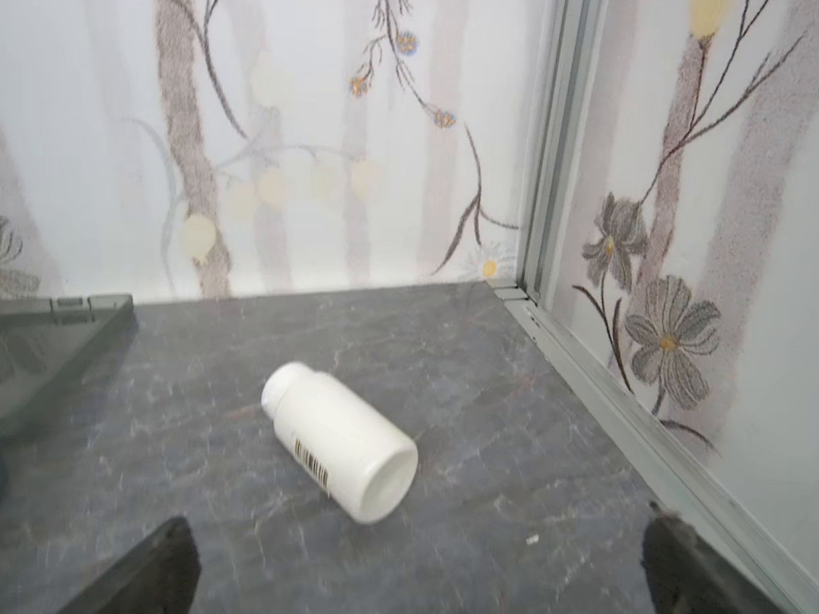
<question>Along its longest axis, how long is the white bottle at (341, 438)?
(1) 4.6in (2) 2.7in</question>
<answer>1</answer>
